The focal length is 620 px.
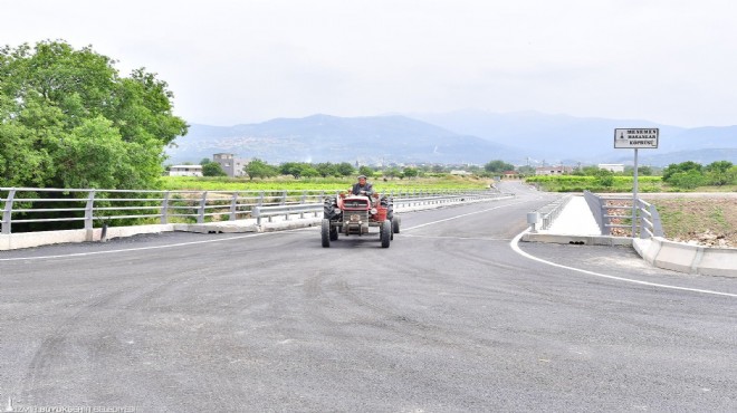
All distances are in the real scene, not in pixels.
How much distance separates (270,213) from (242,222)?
1037 mm

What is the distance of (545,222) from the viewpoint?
21.0 m

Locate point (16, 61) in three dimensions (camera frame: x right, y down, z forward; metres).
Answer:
(-22.50, -9.24, 39.69)

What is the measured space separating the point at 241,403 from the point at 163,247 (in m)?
11.8

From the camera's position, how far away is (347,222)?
1692 centimetres

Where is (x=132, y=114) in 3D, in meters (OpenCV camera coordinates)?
(-16.14, -6.30, 42.47)

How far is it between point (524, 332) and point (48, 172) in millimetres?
27746

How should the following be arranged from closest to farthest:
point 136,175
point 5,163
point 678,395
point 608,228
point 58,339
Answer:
point 678,395
point 58,339
point 608,228
point 5,163
point 136,175

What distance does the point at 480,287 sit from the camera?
977 cm

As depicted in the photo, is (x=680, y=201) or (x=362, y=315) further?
(x=680, y=201)

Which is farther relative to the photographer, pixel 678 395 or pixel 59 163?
pixel 59 163

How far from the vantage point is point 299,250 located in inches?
603

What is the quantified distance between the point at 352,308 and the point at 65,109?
3427cm

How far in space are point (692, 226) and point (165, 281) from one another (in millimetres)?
48896

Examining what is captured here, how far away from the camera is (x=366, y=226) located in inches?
667

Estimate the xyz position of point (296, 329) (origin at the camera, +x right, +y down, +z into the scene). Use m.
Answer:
(-0.78, 1.33, 6.71)

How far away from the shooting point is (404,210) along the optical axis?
1597 inches

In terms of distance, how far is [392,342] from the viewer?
623 centimetres

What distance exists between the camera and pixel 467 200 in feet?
214

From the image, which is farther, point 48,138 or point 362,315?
point 48,138

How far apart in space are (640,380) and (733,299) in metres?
4.68

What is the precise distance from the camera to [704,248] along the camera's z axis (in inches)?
457

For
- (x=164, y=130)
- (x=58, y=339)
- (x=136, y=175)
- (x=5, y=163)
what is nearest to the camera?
(x=58, y=339)
